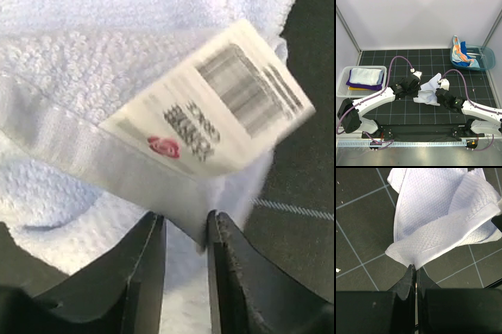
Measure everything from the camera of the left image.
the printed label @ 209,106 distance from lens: 11.3 cm
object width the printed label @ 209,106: 3.8 cm
